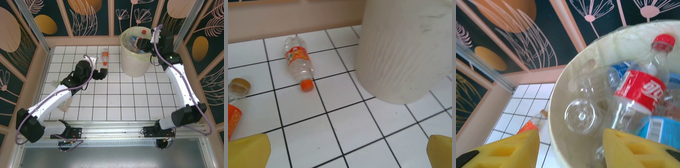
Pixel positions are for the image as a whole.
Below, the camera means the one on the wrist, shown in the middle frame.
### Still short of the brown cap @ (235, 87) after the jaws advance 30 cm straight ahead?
no

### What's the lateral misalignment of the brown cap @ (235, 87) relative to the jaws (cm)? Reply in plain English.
The lateral offset of the brown cap @ (235, 87) from the gripper fingertips is 24.3 cm left.

